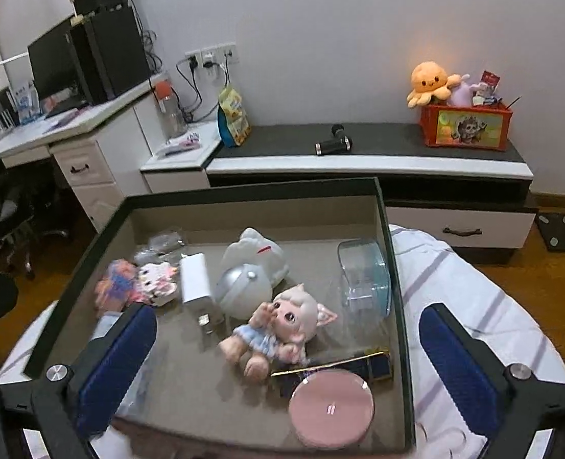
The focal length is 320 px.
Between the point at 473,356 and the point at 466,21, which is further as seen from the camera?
the point at 466,21

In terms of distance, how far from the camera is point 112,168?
40.72 inches

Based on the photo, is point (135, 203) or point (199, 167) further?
point (199, 167)

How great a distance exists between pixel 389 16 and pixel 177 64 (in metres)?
0.900

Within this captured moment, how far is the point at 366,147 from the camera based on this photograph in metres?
1.063

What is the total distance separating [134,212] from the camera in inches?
13.50

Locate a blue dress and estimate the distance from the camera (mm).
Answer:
[254,338], 200 mm

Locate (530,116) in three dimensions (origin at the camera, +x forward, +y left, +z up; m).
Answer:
(0.982, -1.073, 0.477)

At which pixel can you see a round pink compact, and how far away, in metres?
(331, 413), 0.141 metres

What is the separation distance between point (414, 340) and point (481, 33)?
122.8 centimetres

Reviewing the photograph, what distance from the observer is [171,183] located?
1.192 metres

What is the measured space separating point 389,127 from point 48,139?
1378mm

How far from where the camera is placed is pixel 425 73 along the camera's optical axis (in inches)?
35.54

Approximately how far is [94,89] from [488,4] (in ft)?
5.172

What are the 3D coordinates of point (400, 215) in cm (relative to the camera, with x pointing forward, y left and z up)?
(103.8, -40.8, 4.5)

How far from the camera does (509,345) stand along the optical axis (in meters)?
0.186

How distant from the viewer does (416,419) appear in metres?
0.169

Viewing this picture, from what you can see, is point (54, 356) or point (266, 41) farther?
point (266, 41)

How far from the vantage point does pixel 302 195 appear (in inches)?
12.06
